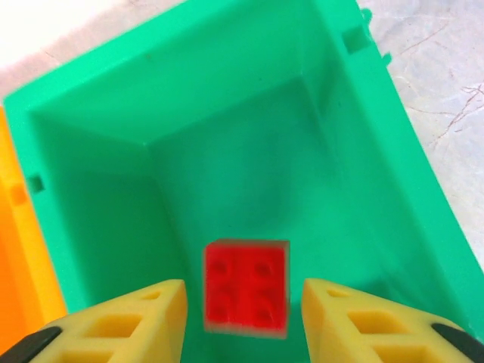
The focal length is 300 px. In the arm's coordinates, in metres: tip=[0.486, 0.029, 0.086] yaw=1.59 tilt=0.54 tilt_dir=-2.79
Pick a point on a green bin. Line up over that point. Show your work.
Green bin: at (228, 150)
Going straight down, the gripper lands at: (267, 253)
Gap right in the image ~ -0.021 m
Gap up in the image ~ 0.056 m
Image right, in the arm's axes = (cos(yaw), sin(yaw)) = (cos(1.59), sin(1.59)) = (-0.019, 1.000)
Image up, in the arm's axes = (-sin(yaw), cos(yaw)) = (-1.000, -0.019)
Move = gap right * image right + gap up * image up = -0.021 * (-0.019, 1.000) + 0.056 * (-1.000, -0.019) = (-0.056, -0.022) m
Goal = tip + move = (0.486, 0.029) + (-0.056, -0.022) = (0.430, 0.007) m
Distance to move = sqrt((-0.056)**2 + (-0.022)**2) = 0.060 m
Already lined up (within 0.02 m)? 0.060 >= 0.02, so no
